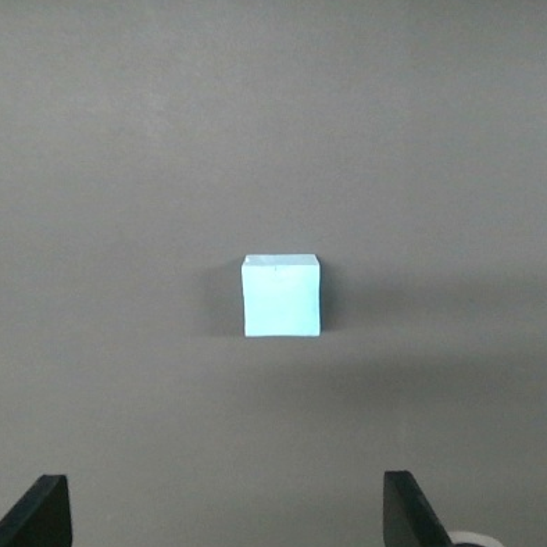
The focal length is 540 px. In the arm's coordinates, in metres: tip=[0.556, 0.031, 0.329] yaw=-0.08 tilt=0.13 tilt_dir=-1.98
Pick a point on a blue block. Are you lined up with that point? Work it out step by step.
Blue block: pixel (282, 295)
Going straight down, the gripper lands at: (264, 310)
Error right in the image ≈ 0.015 m
Error up in the image ≈ 0.012 m
Image right, in the arm's axes = (cos(yaw), sin(yaw)) = (cos(-0.08), sin(-0.08)) = (0.997, -0.080)
Image up, in the arm's axes = (-sin(yaw), cos(yaw)) = (0.080, 0.997)
Move = error right · image right + error up · image up = 0.015 · (0.997, -0.080) + 0.012 · (0.080, 0.997) = (0.016, 0.011) m
New position = tip + move = (0.556, 0.031) + (0.016, 0.011) = (0.572, 0.042) m
Length of the move = √(0.016² + 0.011²) = 0.019 m
Lined up (within 0.02 m)? 0.019 < 0.02, so yes
